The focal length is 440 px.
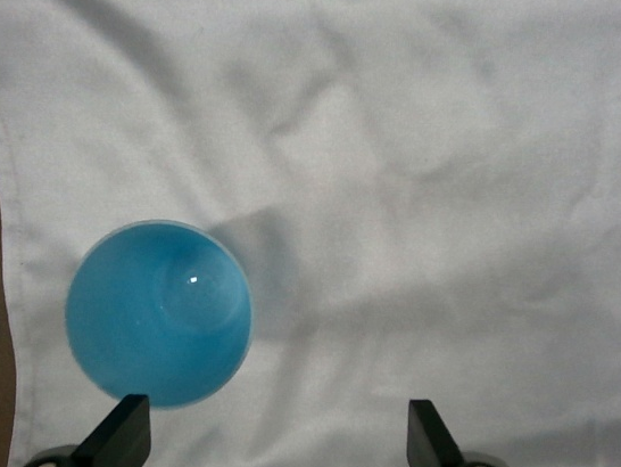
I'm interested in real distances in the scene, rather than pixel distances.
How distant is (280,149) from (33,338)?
0.18 meters

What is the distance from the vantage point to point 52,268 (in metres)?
0.25

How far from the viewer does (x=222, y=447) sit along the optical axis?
0.25 meters

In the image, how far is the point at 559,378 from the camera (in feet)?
0.85

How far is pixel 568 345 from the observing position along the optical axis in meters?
0.26

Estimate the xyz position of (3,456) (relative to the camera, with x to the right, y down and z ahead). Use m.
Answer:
(-0.181, 0.131, 0.251)

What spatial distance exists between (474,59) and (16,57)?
0.850ft

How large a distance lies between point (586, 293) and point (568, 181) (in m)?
0.07

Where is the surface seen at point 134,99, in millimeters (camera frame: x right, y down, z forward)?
(-100, -76, 252)

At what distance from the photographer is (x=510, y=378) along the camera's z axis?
259 millimetres

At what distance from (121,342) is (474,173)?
8.41 inches

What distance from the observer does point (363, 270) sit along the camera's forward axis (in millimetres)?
258

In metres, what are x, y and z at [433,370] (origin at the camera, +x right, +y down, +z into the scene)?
(0.073, 0.081, 0.258)

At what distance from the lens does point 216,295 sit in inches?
10.00

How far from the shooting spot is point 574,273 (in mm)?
263

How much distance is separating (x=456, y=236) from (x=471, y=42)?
0.11 m

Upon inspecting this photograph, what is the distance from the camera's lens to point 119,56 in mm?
250

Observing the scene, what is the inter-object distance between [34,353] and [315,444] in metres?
0.17
